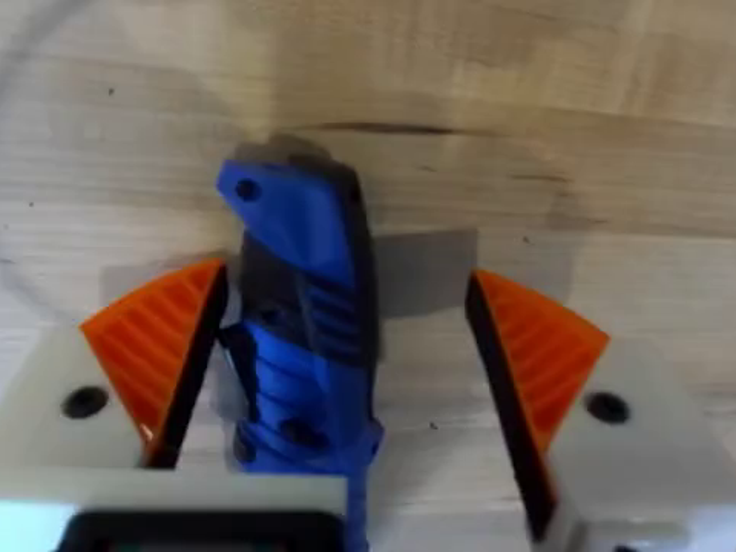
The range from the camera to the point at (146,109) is 18 centimeters.
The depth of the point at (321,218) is 18 centimeters.
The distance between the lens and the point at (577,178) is 22 centimeters.
